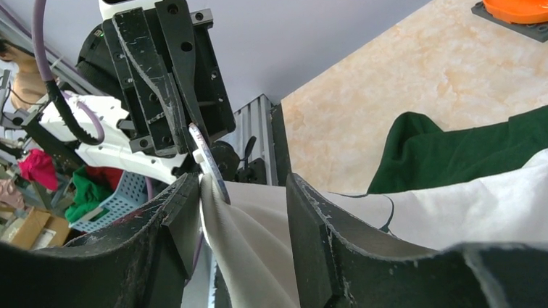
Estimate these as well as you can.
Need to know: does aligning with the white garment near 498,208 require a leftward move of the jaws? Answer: no
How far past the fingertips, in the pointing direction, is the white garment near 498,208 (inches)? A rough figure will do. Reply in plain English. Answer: Moving straight along its axis, the tool tip reaches the level of the white garment near 498,208 after 2 in.
